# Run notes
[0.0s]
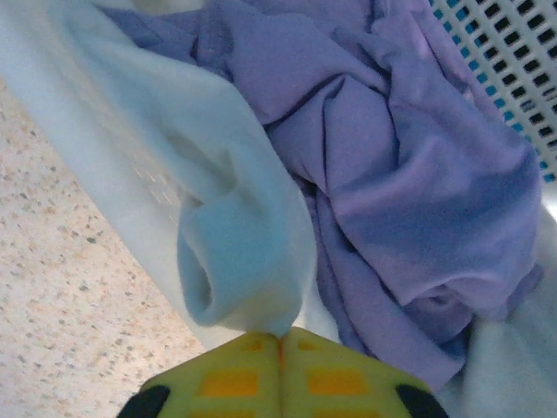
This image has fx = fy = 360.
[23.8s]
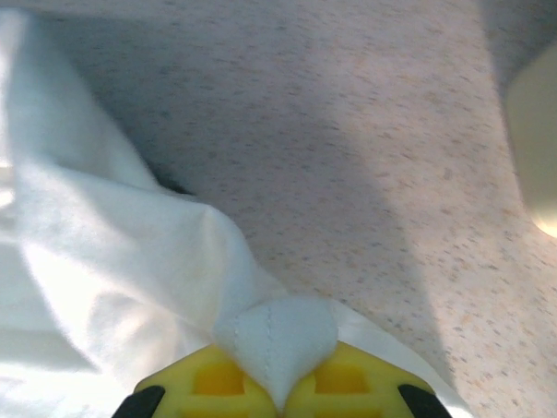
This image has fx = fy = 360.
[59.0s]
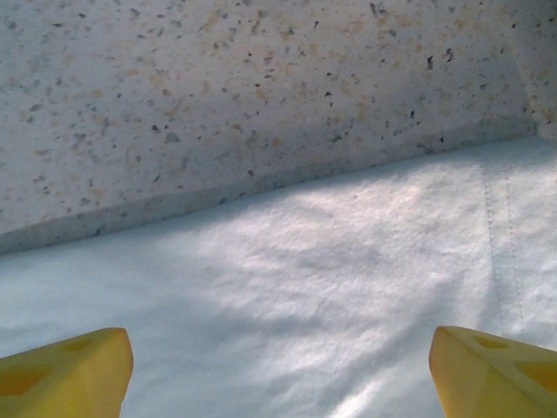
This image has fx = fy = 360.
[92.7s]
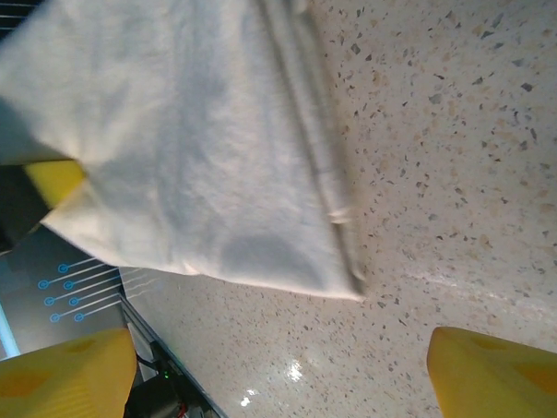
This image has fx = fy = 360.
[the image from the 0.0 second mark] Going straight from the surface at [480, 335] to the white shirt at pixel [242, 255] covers 12.7 centimeters.
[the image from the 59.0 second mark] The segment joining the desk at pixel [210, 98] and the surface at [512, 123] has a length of 10.5 centimeters.
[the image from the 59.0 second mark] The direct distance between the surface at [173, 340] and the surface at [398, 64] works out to 13.2 centimeters.
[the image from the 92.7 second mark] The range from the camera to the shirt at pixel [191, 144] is 21.7 centimeters.
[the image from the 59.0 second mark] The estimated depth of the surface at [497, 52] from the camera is 12.0 centimeters.
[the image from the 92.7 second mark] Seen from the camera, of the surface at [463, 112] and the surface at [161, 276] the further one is the surface at [161, 276].
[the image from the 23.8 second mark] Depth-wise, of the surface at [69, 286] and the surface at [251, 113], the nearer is the surface at [69, 286].
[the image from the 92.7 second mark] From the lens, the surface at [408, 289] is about 15.4 centimeters away.
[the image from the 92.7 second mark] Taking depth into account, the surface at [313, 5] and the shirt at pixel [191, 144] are 10.4 centimeters apart.
